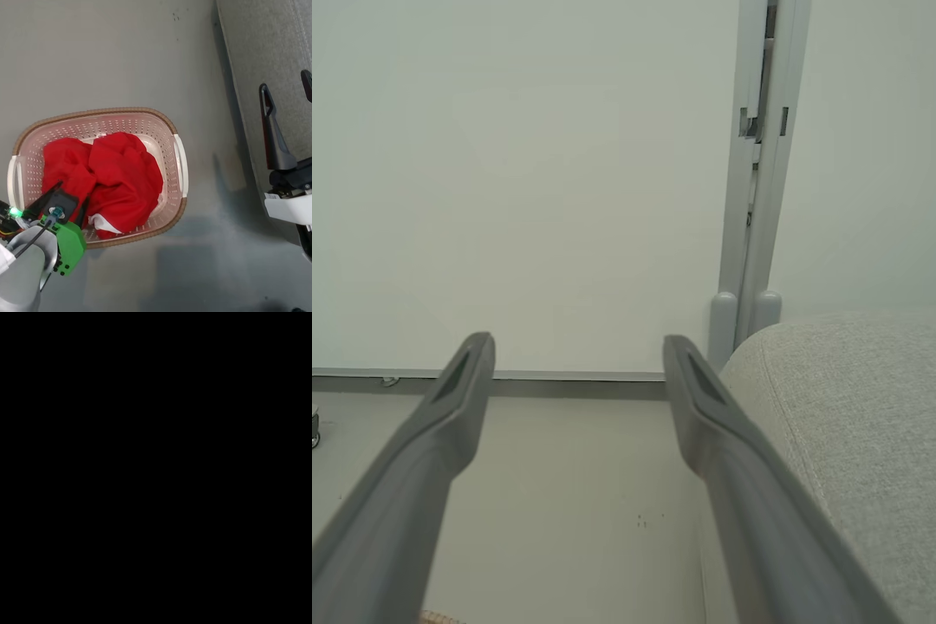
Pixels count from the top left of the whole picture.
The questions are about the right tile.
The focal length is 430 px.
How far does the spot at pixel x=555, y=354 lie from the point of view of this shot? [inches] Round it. ~30 inches
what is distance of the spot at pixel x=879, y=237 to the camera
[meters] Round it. ~0.66 meters
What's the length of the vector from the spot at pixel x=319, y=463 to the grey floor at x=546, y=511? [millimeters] ~433 millimeters
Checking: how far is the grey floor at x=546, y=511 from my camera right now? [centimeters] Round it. ~62 centimeters
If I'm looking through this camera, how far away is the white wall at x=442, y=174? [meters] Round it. ~0.62 meters
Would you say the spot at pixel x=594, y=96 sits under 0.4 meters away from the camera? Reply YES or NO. NO
